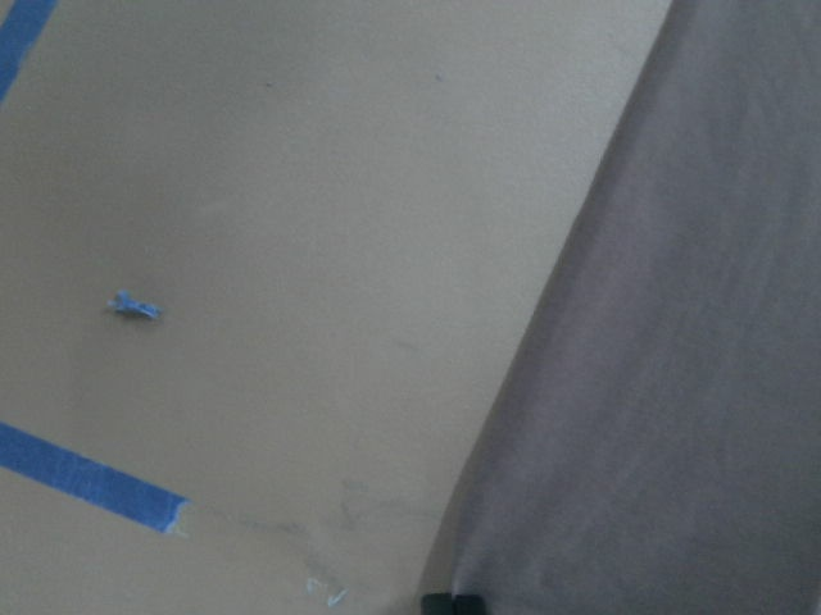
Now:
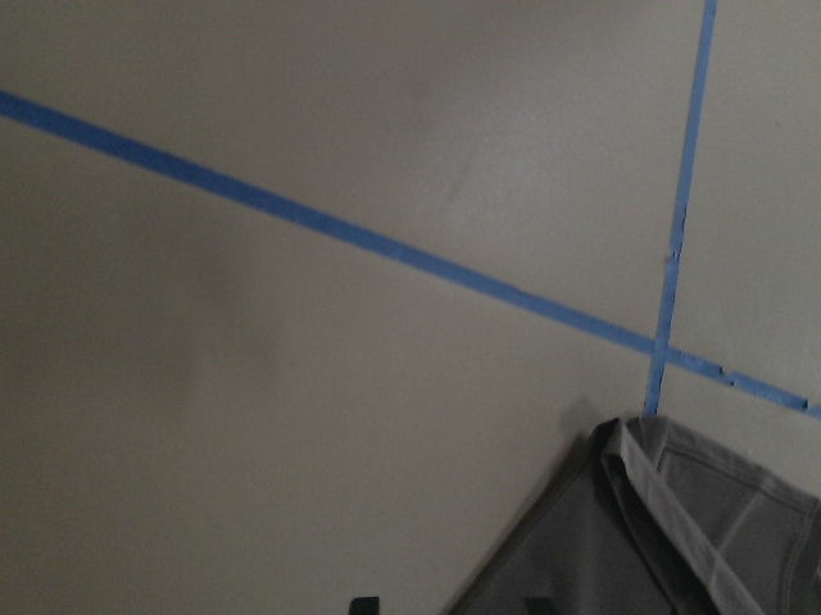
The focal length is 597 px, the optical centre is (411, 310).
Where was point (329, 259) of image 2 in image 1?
out of view
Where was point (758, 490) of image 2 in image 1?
out of view
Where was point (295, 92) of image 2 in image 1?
out of view
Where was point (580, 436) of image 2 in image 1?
out of view
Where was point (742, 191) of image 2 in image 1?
out of view
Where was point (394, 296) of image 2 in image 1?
out of view
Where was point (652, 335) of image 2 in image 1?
out of view
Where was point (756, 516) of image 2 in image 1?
out of view
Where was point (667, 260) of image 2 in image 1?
out of view
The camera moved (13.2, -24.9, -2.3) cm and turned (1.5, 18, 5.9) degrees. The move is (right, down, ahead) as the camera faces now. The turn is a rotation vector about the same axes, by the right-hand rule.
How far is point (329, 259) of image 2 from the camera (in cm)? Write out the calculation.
Same point in image 1: out of view, so can't triangulate
Estimated depth: about 27.1 cm
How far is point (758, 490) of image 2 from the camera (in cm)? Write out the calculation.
Same point in image 1: out of view, so can't triangulate
Estimated depth: about 35.8 cm
